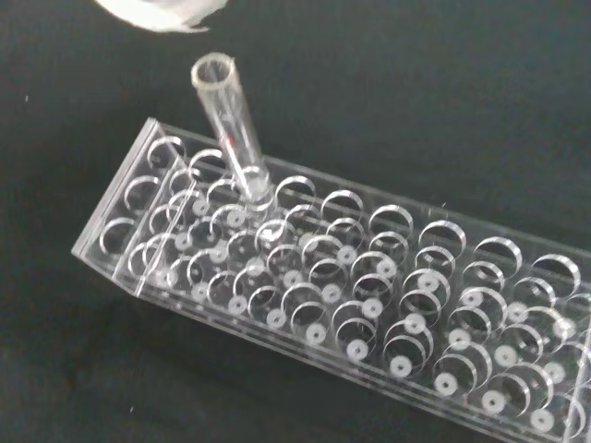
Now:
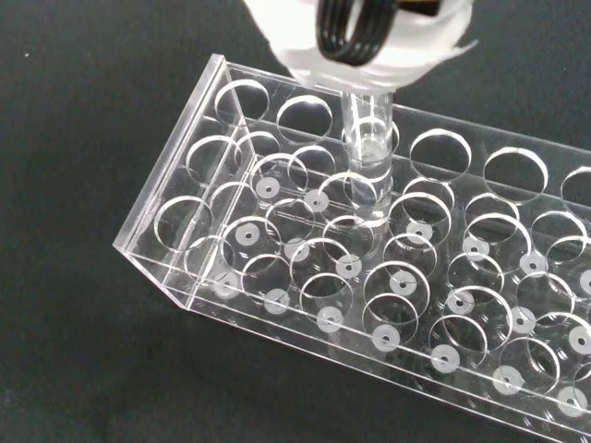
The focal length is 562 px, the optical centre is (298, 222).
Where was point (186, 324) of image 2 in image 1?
[135, 306]
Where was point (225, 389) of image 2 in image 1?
[160, 353]
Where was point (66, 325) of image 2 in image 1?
[48, 304]
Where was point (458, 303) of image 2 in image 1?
[331, 295]
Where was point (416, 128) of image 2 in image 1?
[283, 174]
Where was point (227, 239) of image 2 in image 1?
[168, 244]
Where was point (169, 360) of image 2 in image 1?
[121, 331]
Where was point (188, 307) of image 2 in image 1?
[138, 294]
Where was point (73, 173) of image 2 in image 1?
[57, 190]
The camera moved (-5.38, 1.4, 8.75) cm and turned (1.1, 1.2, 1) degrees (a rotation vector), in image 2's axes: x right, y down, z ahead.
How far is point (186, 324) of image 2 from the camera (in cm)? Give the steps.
Same point in image 1: (135, 306)
Lens distortion: small
Without the rotation = (135, 306) rotated by (-1.1, -1.2, -1) degrees = (123, 321)
Parallax in x = 123 − 186 = -63 px
Pixels from centre = 123 − 298 = -175 px
Depth = (focal length × move right − pixels from centre × move ahead) / parallax = (562 × (-5.38) − (-175) × 8.75) / (-63) = (-3023.56 − (-1531.25)) / (-63) = -1492.31 / (-63) = 23.7 cm
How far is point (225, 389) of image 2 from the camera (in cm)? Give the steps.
Same point in image 1: (160, 353)
Lens distortion: small
Without the rotation = (160, 353) rotated by (-1.1, -1.2, -1) degrees = (149, 368)
Parallax in x = 149 − 225 = -76 px
Pixels from centre = 149 − 298 = -149 px
Depth = (focal length × move right − pixels from centre × move ahead) / parallax = (562 × (-5.38) − (-149) × 8.75) / (-76) = (-3023.56 − (-1303.75)) / (-76) = -1719.81 / (-76) = 22.6 cm
